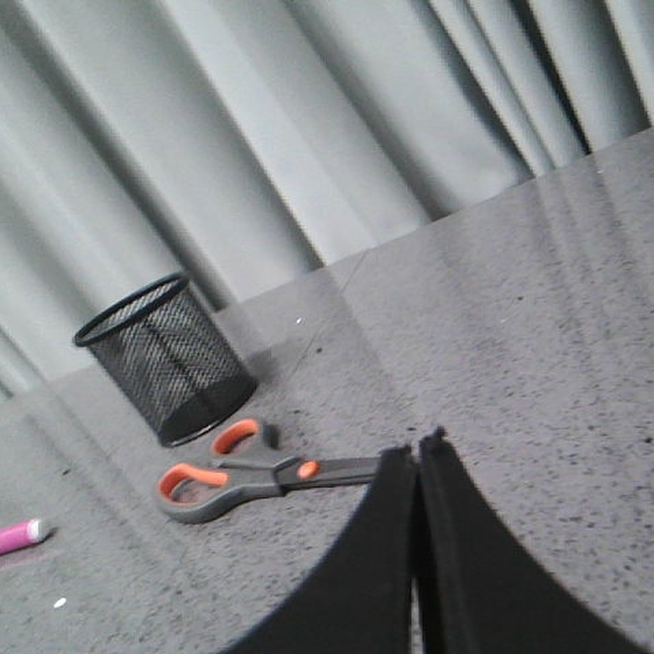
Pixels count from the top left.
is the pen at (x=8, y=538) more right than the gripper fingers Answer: Nope.
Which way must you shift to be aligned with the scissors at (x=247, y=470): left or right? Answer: Aligning the TCP with the scissors at (x=247, y=470) requires a shift to the left.
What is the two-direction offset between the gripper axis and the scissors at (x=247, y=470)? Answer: The sideways and vertical offset from the gripper's axis to the scissors at (x=247, y=470) is 9.2cm to the left and 13.8cm down.
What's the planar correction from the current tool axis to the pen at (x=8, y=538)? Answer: The in-plane displacement from the gripper axis to the pen at (x=8, y=538) amounts to 27.0cm to the left and 22.6cm down.
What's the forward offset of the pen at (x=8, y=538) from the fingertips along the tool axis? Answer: Moving straight along its axis, the tool tip reaches the level of the pen at (x=8, y=538) after 27.0cm.
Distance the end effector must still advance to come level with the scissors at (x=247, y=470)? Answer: The along-axis distance from the fingertips to the scissors at (x=247, y=470) works out to 21.4cm.
